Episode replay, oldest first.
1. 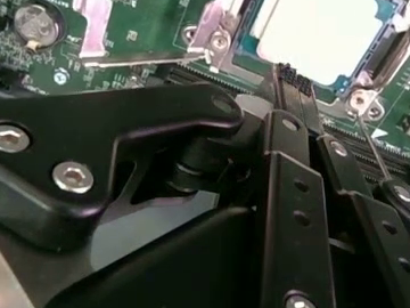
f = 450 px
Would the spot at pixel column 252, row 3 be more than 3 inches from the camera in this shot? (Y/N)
Y
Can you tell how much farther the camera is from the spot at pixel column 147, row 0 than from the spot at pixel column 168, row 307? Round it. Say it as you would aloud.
Five inches
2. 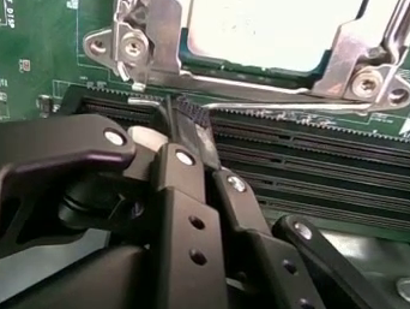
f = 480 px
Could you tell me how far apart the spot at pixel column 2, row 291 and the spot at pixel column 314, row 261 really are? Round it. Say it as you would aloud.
Four inches
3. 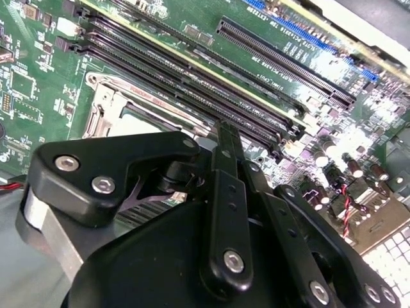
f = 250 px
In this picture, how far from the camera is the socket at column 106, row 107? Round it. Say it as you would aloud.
Seven inches
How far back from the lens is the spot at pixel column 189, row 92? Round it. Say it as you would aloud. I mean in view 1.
Four inches
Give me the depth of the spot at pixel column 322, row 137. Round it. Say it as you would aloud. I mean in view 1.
Five inches
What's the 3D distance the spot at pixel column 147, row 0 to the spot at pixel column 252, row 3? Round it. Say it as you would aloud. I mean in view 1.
Two inches
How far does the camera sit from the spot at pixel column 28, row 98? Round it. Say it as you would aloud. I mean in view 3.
Seven inches
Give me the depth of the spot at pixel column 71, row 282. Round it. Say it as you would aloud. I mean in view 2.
Three inches
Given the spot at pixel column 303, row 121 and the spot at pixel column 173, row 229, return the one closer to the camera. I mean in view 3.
The spot at pixel column 173, row 229
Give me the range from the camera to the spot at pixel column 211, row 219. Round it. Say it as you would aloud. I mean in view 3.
Three inches
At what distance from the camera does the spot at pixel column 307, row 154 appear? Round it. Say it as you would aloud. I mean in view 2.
Seven inches
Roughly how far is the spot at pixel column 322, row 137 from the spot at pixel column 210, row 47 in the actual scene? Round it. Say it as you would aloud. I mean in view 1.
Four inches
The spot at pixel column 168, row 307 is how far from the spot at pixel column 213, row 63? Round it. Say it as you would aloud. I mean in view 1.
Six inches
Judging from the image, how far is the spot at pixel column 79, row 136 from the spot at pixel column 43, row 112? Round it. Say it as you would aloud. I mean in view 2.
Three inches
